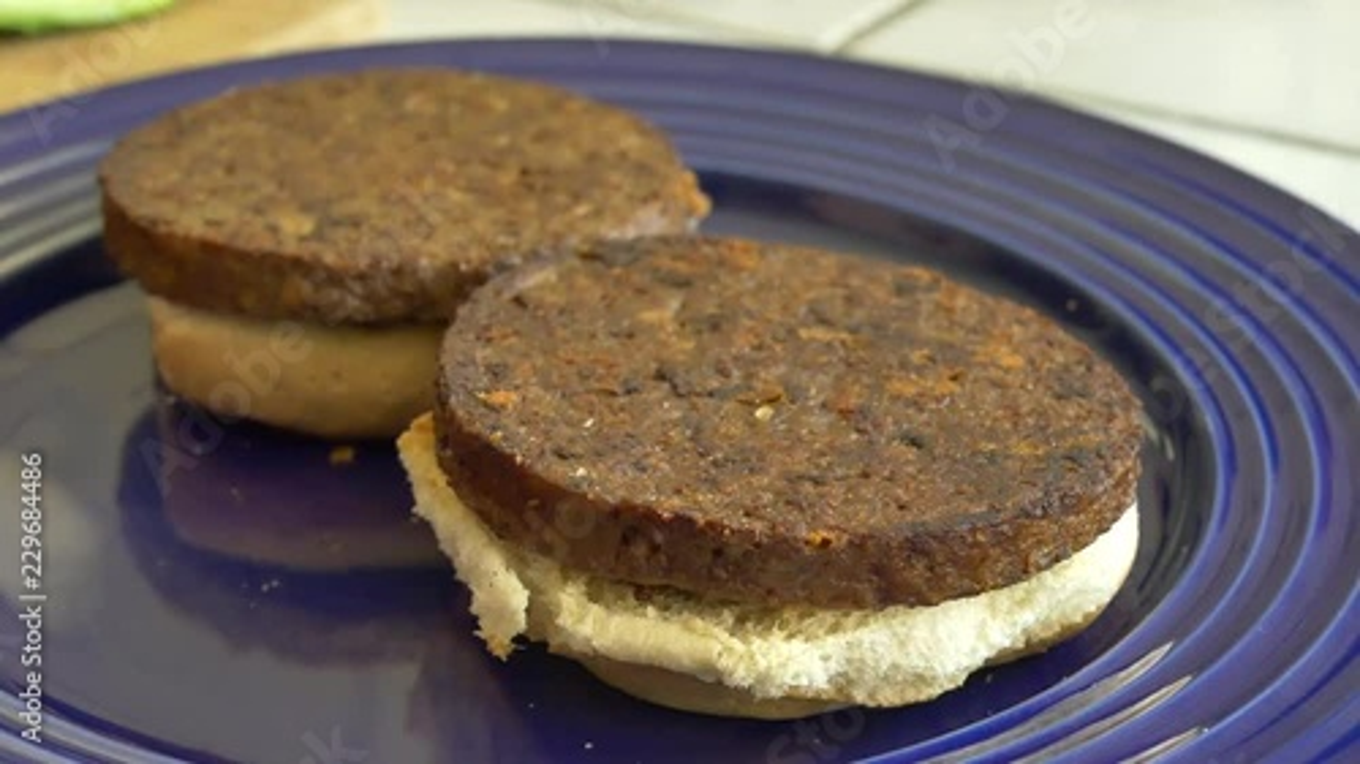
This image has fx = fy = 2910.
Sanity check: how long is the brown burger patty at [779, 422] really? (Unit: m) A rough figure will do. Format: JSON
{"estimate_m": 0.10}
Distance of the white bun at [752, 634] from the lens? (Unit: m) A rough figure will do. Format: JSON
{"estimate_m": 0.38}
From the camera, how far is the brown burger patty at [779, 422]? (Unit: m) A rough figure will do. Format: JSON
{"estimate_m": 0.40}
